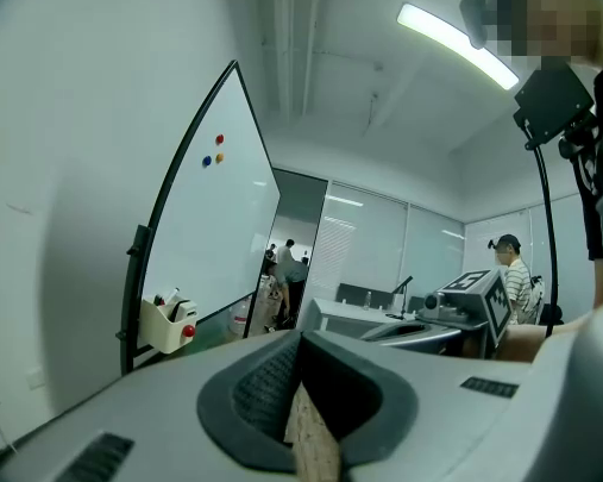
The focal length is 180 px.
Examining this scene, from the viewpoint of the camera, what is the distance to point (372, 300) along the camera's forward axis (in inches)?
81.85

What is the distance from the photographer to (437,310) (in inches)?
7.11

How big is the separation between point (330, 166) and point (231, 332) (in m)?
2.554

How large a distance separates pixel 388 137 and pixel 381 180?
78.6 cm

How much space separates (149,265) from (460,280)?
0.569 meters

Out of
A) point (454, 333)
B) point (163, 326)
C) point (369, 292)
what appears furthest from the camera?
point (369, 292)

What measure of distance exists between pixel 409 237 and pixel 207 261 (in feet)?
7.893

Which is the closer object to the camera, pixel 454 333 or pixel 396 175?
pixel 454 333

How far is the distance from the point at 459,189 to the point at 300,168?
2.579 metres

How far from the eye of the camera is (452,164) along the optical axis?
2.348m

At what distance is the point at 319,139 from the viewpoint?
2.314m

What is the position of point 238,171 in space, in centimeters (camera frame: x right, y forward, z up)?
(-25.1, 66.7, 27.6)

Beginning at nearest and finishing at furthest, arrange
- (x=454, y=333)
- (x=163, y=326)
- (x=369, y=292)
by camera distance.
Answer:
(x=454, y=333)
(x=163, y=326)
(x=369, y=292)

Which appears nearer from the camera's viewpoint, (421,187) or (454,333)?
(454,333)

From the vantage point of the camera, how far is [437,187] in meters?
2.284

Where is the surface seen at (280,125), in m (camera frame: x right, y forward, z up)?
(-0.307, 2.329, 1.676)

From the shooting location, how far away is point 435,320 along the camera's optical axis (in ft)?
0.578

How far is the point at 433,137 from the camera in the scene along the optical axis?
87.30 inches

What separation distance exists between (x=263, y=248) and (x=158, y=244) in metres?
1.030

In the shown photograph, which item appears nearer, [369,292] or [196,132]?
[196,132]

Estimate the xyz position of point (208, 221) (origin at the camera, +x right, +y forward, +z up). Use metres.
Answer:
(-0.303, 0.546, 0.063)

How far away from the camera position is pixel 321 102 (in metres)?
2.227

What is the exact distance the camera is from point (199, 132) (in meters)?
0.381
